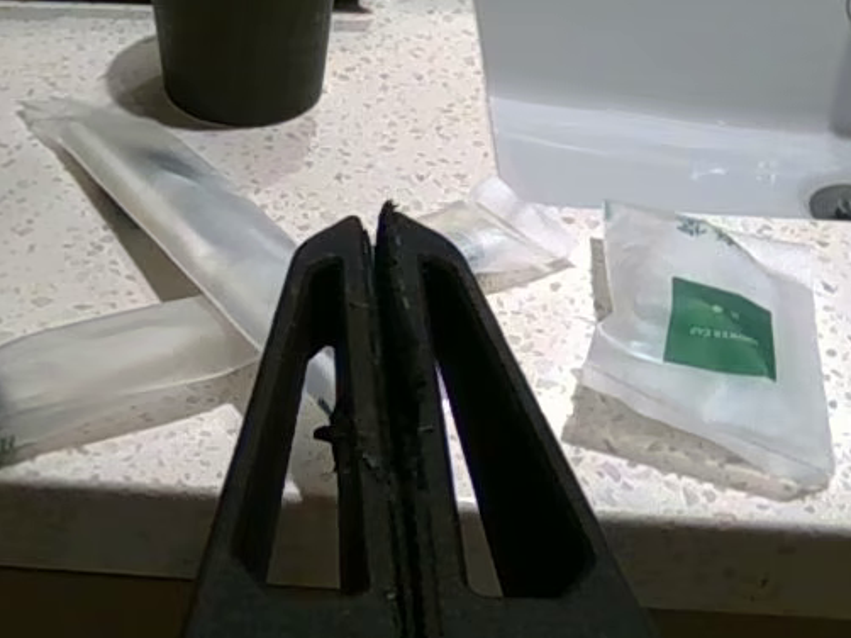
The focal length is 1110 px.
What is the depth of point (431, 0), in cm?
47.9
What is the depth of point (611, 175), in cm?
61.4
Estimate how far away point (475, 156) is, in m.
0.385
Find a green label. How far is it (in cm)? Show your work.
Pixel: (723, 324)
Edges: (669, 319), (772, 339)
Apparent span = √((772 - 669)² + (339 - 319)²) = 105 px
Physical span ≈ 2.7 cm
Distance from the camera = focal length · physical span / apparent span = 1110 · 2.7 / 105 = 28.5 cm
